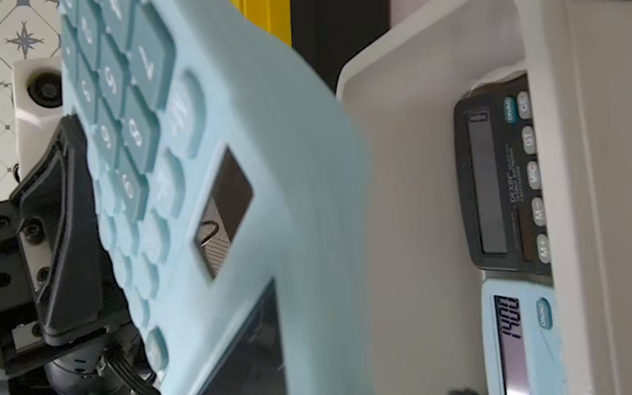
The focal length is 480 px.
Estimate the real-world distance between the white box at [561, 23] and pixel [253, 129]. [millimeters] Leave out the unit.
Answer: 140
i need the depth for the white box at [561, 23]
[millimeters] Leave out the unit.
Answer: 167
How much distance separates the camera from pixel [253, 129]? [millimeters] Leave out the unit.
Answer: 74
